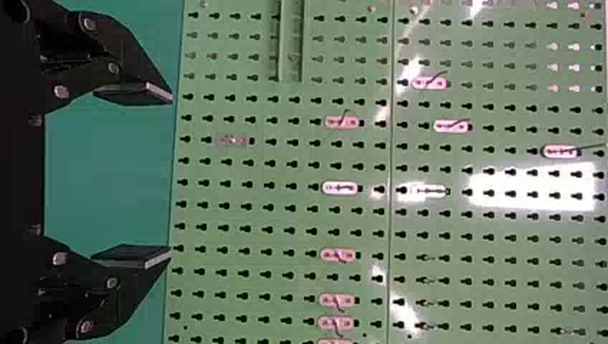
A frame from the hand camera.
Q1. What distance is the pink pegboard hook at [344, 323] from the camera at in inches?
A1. around 31.0 inches

